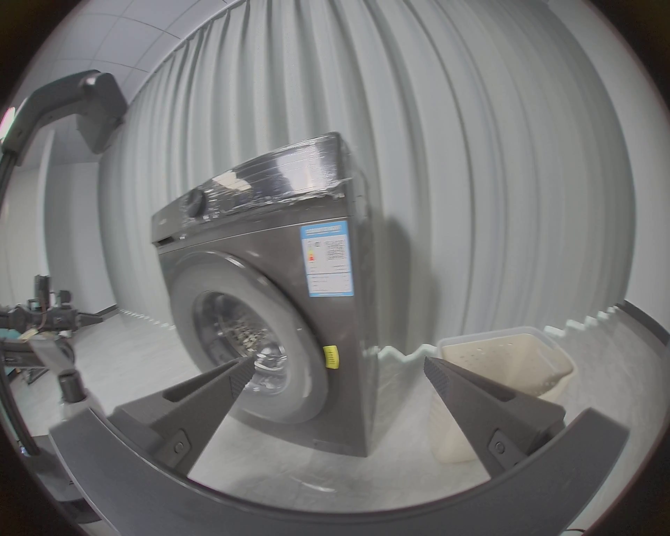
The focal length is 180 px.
deeper of the surface at [430, 175] and the surface at [308, 268]	the surface at [430, 175]
deeper of the surface at [200, 268] and the surface at [268, 208]	the surface at [200, 268]
deeper of the surface at [313, 421] and the surface at [259, 358]	the surface at [259, 358]
dist the surface at [276, 263] to the surface at [259, 358]	0.40m
depth at the surface at [276, 263]	0.29m
